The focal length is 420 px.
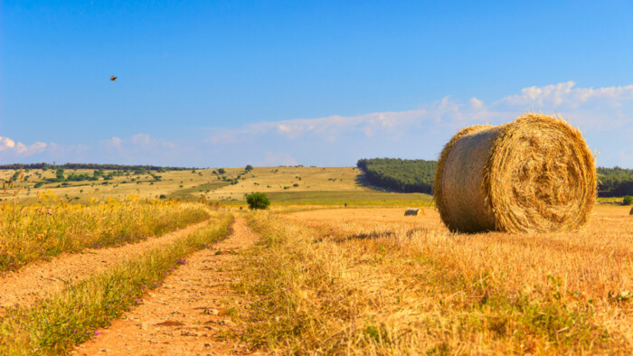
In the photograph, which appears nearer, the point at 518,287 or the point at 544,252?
the point at 518,287

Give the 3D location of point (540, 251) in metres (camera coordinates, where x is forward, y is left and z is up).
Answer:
(7.34, -3.95, -1.30)

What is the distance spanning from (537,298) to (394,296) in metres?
1.38

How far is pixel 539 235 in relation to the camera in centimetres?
1155

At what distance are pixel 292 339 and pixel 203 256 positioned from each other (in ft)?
26.5

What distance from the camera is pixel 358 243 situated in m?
9.03

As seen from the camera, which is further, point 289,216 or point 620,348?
point 289,216

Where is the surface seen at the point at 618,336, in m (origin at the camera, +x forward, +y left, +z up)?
(3.35, -2.44, -1.28)

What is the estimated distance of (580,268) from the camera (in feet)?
18.1

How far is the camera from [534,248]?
786cm

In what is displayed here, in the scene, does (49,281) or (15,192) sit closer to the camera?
(49,281)

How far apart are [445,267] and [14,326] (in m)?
5.34

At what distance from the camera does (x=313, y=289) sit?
5383 mm

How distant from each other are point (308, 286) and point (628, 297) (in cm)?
354

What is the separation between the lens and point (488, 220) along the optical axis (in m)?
12.1

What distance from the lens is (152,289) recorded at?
7.32 metres

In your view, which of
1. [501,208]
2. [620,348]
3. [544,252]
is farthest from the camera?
[501,208]

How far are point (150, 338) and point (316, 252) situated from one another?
10.9ft

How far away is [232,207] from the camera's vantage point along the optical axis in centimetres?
5872

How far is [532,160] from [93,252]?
1298cm

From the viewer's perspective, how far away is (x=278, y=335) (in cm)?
445

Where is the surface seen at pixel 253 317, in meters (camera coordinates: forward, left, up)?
(5.31, 0.80, -1.79)

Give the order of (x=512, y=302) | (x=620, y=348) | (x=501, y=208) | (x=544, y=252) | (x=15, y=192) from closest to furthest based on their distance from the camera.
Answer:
(x=620, y=348), (x=512, y=302), (x=544, y=252), (x=15, y=192), (x=501, y=208)
